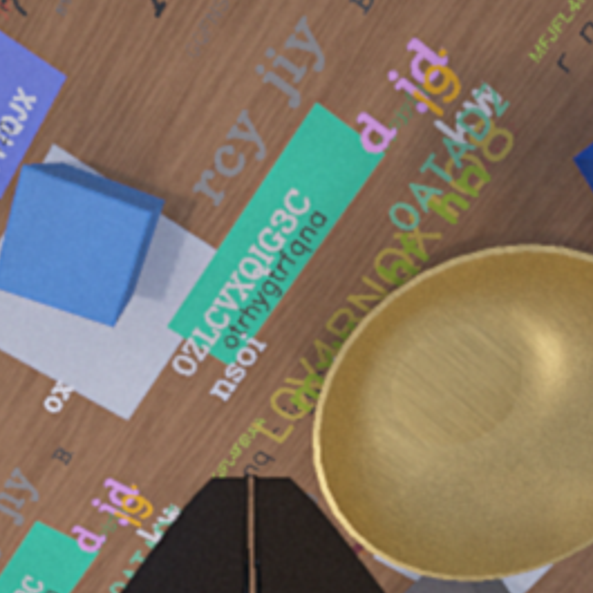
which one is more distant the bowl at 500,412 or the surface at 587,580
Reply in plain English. the surface at 587,580
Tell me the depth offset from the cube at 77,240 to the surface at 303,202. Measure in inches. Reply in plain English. Around 3 inches deeper.
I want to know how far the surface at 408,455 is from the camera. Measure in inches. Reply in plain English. Its depth is about 13 inches.
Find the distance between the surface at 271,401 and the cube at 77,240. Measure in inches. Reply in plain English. Roughly 6 inches in a straight line.
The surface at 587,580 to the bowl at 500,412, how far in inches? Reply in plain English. About 57 inches apart.
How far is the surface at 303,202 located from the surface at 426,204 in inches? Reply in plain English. The distance is about 3 inches.
